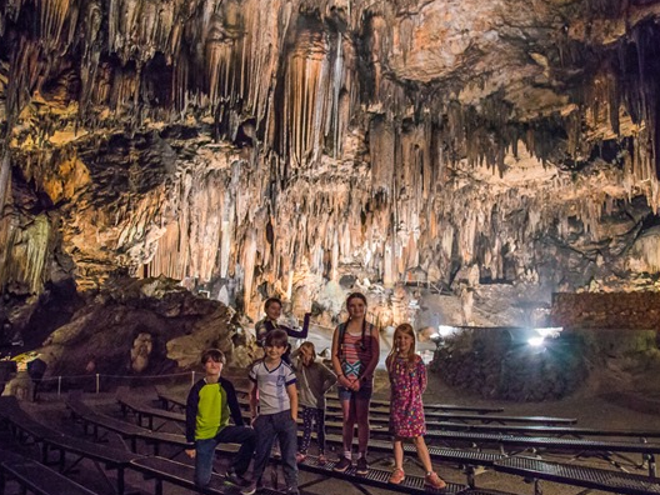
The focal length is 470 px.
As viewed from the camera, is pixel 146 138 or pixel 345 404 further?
pixel 146 138

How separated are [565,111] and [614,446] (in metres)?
11.0

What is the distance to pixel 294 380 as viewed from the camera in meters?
3.58

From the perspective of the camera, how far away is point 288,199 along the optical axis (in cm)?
1759

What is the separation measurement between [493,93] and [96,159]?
1141 centimetres

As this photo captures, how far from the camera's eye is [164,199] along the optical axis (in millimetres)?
14682

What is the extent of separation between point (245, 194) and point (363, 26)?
783 centimetres

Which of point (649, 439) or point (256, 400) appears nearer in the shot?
point (256, 400)

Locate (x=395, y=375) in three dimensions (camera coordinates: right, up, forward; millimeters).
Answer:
(520, -1013, 3744)

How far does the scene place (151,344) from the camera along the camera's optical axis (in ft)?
40.4

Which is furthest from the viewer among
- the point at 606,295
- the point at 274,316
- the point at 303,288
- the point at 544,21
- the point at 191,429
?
the point at 303,288

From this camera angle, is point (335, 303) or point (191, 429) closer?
point (191, 429)

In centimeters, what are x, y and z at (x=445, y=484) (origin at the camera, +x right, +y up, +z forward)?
(84, -171, 341)

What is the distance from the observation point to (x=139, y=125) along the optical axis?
1244 cm

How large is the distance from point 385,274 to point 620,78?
15.1 m

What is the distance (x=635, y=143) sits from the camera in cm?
1295

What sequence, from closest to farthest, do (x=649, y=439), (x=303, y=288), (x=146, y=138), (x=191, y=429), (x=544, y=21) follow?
(x=191, y=429), (x=649, y=439), (x=544, y=21), (x=146, y=138), (x=303, y=288)

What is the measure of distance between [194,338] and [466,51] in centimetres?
986

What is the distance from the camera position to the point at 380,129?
44.5 ft

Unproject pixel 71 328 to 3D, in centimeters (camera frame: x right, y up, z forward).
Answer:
(-689, -215, 1281)

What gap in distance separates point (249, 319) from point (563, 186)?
14019mm

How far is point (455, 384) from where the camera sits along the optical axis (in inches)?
431

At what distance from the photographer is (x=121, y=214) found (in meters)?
14.5
